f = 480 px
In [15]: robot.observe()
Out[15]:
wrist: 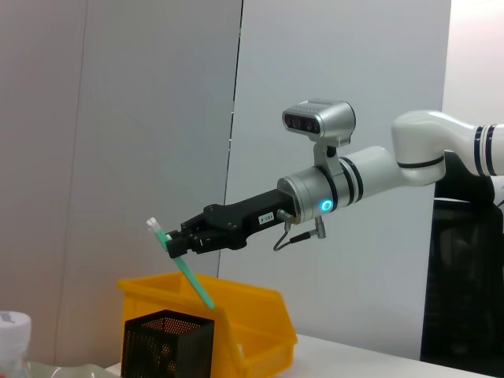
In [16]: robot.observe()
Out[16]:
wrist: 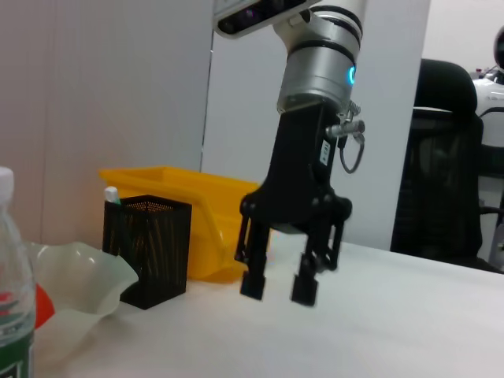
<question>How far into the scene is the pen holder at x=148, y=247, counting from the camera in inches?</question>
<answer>Around 20.2 inches.</answer>
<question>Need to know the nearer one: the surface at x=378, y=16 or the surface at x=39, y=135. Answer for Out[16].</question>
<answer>The surface at x=39, y=135.</answer>
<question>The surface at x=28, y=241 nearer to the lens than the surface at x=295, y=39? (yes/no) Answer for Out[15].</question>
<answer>Yes.</answer>
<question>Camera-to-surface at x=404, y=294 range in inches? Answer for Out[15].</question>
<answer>Around 34.5 inches.</answer>
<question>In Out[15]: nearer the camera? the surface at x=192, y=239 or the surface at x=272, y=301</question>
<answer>The surface at x=192, y=239.</answer>
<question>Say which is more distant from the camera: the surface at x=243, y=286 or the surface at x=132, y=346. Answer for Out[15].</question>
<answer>The surface at x=243, y=286.</answer>
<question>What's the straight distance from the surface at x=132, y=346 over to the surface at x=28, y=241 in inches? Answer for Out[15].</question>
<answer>Around 7.6 inches.</answer>
